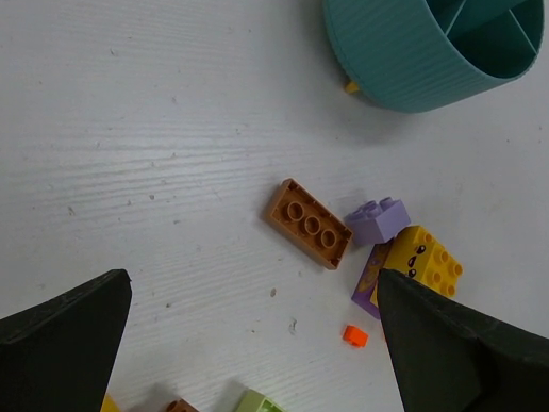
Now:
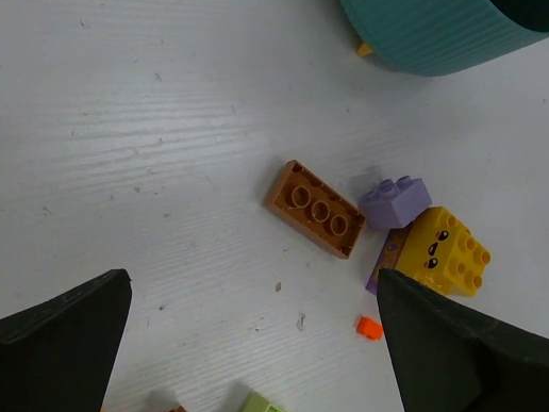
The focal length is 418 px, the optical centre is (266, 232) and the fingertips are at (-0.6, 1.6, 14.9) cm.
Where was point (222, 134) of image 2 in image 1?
[228, 153]
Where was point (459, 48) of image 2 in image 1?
[432, 88]
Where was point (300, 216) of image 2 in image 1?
[295, 229]
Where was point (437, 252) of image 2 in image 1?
[415, 264]
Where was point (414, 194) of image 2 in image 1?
[395, 213]
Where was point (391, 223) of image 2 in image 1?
[374, 238]
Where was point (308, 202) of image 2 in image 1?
[301, 217]
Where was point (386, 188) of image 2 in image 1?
[370, 208]
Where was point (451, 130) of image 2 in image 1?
[427, 161]
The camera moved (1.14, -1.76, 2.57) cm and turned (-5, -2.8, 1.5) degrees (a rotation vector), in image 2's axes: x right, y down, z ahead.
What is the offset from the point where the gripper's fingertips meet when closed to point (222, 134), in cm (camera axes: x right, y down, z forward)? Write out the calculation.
In image 1: (228, 153)
Lens distortion: small
With the camera's turn undone = (228, 153) rotated by (5, 2.8, -1.5) degrees = (245, 116)
Shift in x = 245 − 222 = 23 px
Pixels from centre = 245 − 266 = -21 px
Depth = (focal length × move right − pixels from centre × move ahead) / shift = (418 × 1.14 − (-21) × 2.57) / 23 = (476.52 − (-53.97)) / 23 = 530.49 / 23 = 23.1 cm
Right of the camera = (x − centre x) × depth / focal length = (222 − 266) × 23.1 / 418 = -2.4 cm
Down from the camera = (y − centre y) × depth / focal length = (134 − 232) × 23.1 / 418 = -5.4 cm
Offset = (right, down, depth) − fingertips = (-2.4, -5.4, 23.1) − (-0.6, 1.6, 14.9) = (-1.8, -7.0, 8.2) cm
Would the fingertips close on that exact spot? no
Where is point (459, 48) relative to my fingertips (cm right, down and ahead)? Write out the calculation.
In image 1: (432, 88)
Lens distortion: small, but there's too little parallax to triangulate reliably
Depth by eye ≈ 23.7 cm
Right of the camera ≈ 11.0 cm
Down from the camera ≈ -10.6 cm
Offset = (right, down, depth) − fingertips = (11.0, -10.6, 23.7) − (-0.6, 1.6, 14.9) = (11.6, -12.2, 8.8) cm
Would the fingertips close on that exact spot? no
